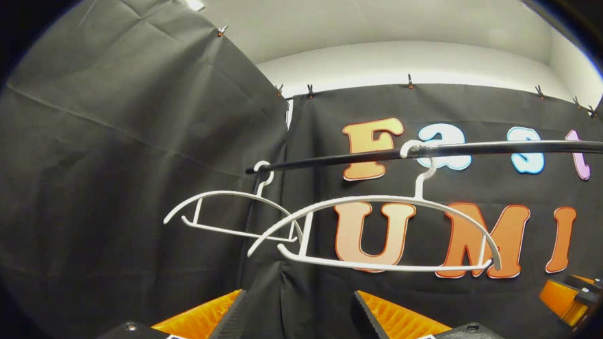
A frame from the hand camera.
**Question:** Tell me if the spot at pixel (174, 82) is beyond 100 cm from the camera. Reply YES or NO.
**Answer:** NO

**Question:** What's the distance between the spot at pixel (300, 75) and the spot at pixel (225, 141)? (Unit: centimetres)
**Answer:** 178

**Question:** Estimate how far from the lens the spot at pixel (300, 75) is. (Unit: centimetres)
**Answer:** 218

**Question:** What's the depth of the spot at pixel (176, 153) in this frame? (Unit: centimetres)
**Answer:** 56

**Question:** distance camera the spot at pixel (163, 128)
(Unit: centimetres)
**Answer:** 52

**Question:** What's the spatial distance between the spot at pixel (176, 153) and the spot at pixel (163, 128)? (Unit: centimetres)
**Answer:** 9

